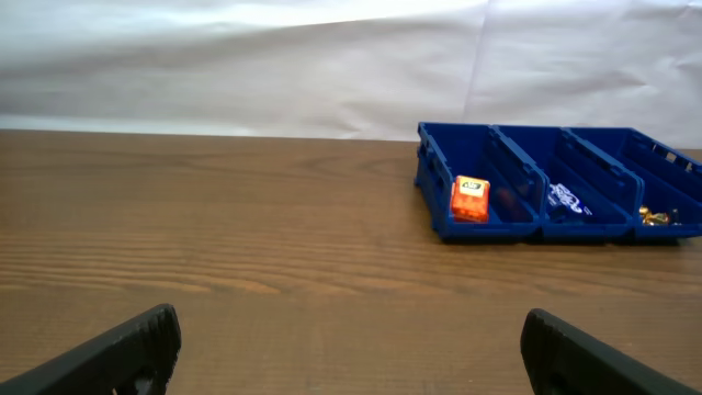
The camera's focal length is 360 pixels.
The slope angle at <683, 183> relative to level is 88°.
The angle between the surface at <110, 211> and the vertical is 90°.
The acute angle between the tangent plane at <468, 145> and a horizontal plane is 87°.
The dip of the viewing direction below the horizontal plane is 33°.
